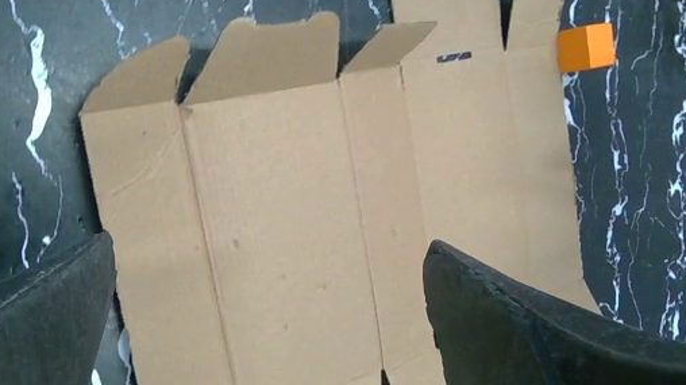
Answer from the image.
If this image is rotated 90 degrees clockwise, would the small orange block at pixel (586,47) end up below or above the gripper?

below

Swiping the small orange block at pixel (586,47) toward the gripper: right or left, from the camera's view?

left

